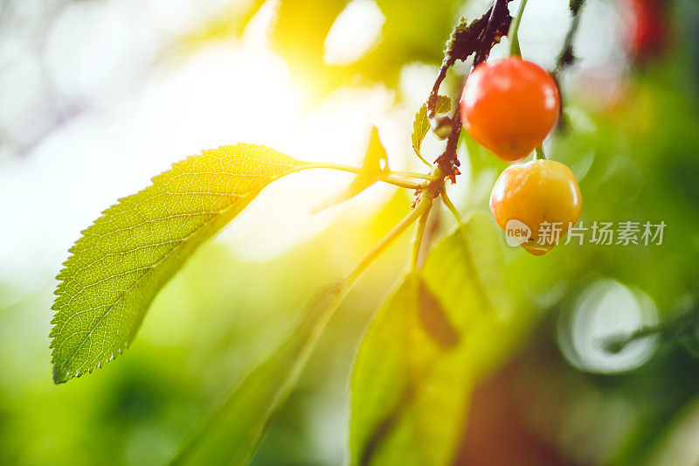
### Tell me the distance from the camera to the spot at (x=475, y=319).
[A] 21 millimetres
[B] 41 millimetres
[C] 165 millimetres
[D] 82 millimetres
[C] 165 millimetres

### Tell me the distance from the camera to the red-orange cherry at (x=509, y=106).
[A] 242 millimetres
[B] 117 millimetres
[B] 117 millimetres

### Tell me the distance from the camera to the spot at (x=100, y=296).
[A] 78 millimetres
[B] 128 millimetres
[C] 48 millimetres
[B] 128 millimetres

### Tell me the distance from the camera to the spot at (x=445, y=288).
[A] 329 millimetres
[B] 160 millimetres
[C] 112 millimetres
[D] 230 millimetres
[B] 160 millimetres

